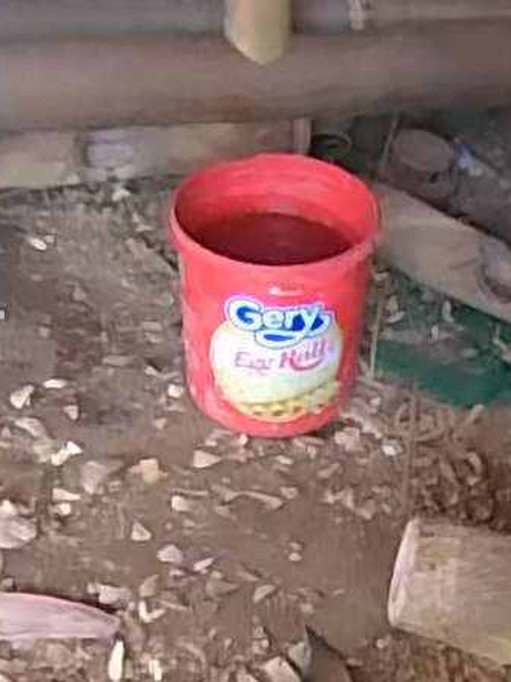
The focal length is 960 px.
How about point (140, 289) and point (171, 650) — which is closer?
point (171, 650)

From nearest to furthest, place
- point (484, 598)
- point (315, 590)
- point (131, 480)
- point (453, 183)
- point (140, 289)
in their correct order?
point (484, 598) → point (315, 590) → point (131, 480) → point (140, 289) → point (453, 183)

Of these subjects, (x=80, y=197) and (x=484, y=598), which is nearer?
(x=484, y=598)

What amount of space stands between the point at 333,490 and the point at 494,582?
0.538 feet

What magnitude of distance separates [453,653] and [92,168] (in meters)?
0.56

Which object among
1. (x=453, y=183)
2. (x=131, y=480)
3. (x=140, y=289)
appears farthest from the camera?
(x=453, y=183)

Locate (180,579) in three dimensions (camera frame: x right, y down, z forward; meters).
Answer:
(-0.048, 0.153, 0.611)

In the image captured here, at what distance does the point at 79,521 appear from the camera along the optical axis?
25.56 inches

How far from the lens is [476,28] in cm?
74.2

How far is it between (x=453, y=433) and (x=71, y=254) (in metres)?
0.36

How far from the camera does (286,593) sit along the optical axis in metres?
0.60

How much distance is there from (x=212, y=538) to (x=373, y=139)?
0.51m

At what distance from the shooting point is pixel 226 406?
0.70 meters

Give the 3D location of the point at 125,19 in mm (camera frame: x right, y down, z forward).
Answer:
(-88, -218, 680)

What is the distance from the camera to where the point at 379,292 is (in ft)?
2.75

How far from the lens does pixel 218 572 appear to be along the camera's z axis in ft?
2.03

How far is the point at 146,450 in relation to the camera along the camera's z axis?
690 millimetres

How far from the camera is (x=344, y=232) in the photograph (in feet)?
2.34

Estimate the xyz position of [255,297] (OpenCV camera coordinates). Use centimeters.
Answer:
(0.0, -2.7, 62.4)

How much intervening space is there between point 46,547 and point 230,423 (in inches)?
6.24

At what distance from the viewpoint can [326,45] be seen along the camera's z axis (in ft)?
2.19

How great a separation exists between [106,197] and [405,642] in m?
0.51
